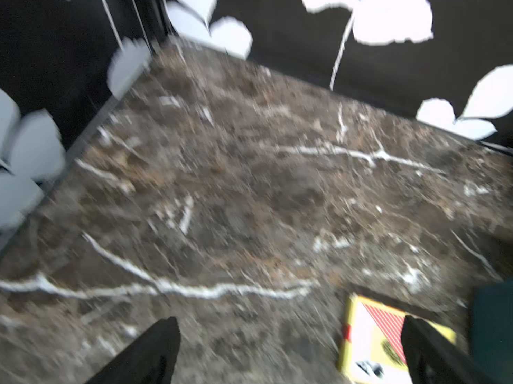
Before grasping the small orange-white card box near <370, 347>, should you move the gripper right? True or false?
True.

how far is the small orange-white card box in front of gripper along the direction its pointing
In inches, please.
2.7 inches.

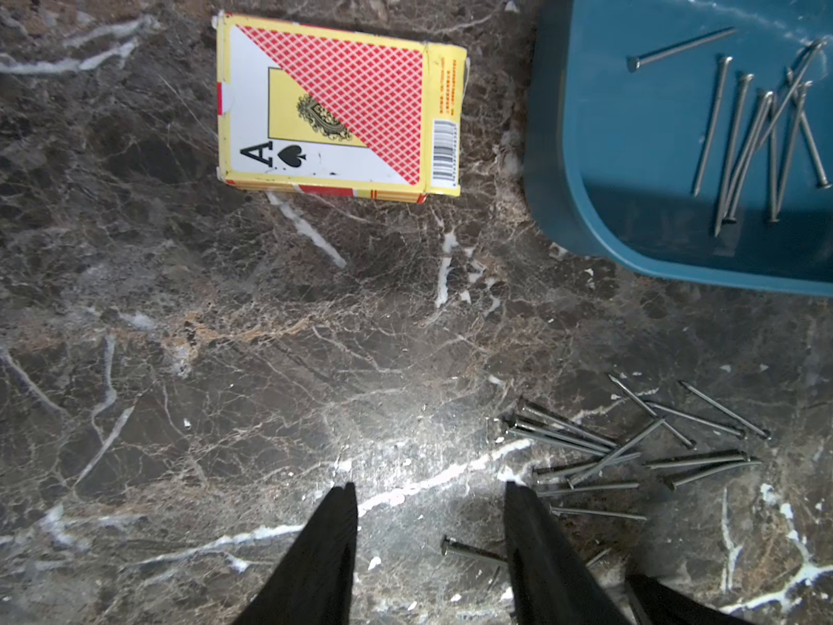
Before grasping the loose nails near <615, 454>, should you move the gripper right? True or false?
True.

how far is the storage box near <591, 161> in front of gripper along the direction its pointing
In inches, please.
5.8 inches.

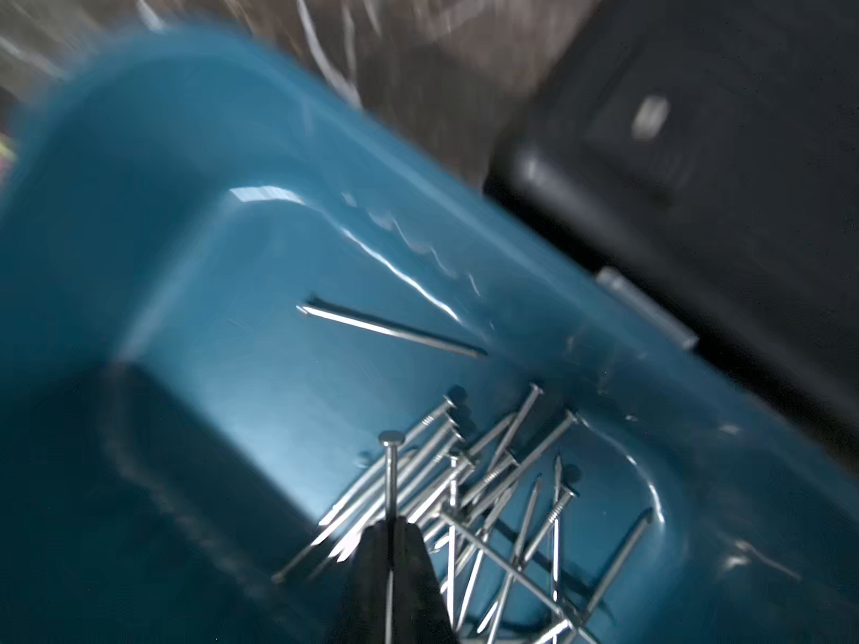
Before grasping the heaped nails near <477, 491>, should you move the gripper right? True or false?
True.

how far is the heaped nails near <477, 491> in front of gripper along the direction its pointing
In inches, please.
1.4 inches.

